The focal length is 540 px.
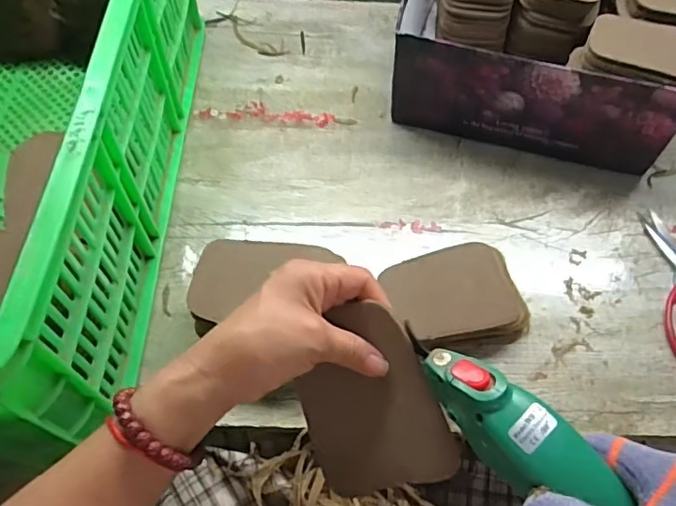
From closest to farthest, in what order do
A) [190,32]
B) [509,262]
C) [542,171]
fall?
[509,262]
[542,171]
[190,32]

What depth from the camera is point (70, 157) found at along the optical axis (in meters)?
0.363

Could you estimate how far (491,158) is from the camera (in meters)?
0.637

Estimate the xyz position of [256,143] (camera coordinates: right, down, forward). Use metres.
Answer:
(-0.095, -0.127, 0.650)

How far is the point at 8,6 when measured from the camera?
0.661 meters

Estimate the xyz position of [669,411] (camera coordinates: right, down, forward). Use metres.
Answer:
(0.301, 0.144, 0.466)

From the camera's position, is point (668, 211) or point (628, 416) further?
point (668, 211)

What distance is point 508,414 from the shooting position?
27.1 centimetres

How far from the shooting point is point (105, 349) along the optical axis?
1.420ft

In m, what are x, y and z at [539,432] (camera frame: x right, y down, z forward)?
(0.103, 0.091, 0.265)

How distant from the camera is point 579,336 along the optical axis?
20.05 inches

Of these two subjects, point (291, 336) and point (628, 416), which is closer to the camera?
point (291, 336)

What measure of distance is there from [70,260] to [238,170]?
26.8cm

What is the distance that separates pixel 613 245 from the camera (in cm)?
56.6

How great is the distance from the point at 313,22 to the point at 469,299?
49.3cm

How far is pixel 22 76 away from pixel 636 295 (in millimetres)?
758

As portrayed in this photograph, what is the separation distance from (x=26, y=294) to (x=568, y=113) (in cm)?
52.0

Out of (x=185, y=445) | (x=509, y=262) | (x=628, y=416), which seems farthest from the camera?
(x=509, y=262)

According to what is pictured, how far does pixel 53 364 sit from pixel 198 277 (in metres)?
0.143

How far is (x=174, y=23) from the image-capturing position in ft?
2.082

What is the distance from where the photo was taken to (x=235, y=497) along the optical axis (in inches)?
18.45

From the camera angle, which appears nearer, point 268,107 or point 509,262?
point 509,262

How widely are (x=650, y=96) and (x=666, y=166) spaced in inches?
5.11
